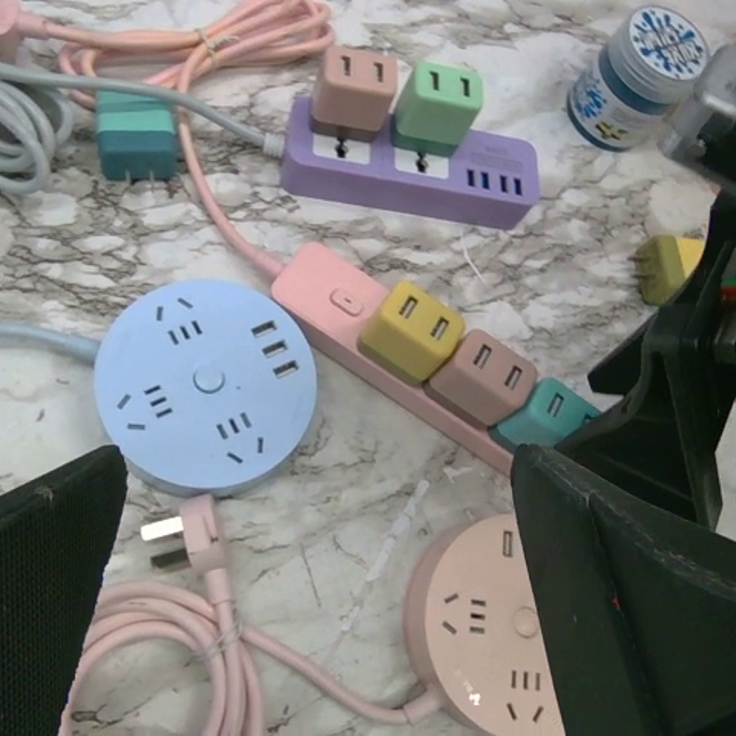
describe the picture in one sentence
A gripper's black fingers frame a marble-patterned surface with power strips, round sockets, colourful USB chargers, coiled cables and a small jar.
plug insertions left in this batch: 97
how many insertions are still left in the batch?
There are 97 plug insertions left in the batch.
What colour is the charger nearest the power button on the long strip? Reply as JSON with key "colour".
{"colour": "yellow"}
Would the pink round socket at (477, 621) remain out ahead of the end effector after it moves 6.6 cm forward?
No.
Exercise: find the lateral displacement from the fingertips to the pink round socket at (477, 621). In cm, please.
Probably 6.9 cm to the right.
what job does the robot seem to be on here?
It seems to be plugging USB chargers into power strips or unplugging them.
